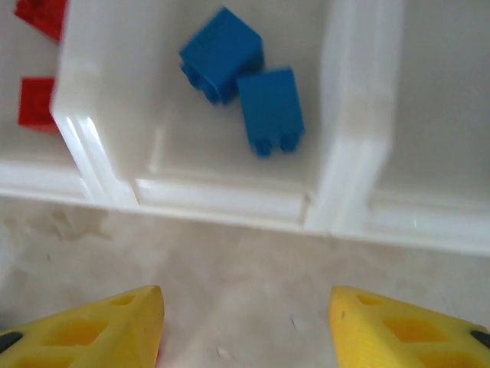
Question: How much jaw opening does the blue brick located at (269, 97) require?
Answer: 32 mm

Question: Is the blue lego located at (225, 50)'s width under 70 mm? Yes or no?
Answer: yes

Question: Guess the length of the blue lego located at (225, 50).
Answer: 47 mm

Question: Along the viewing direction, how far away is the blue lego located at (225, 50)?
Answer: 170 mm

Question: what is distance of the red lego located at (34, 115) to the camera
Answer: 189 mm

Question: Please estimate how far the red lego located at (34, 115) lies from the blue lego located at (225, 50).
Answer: 128 mm

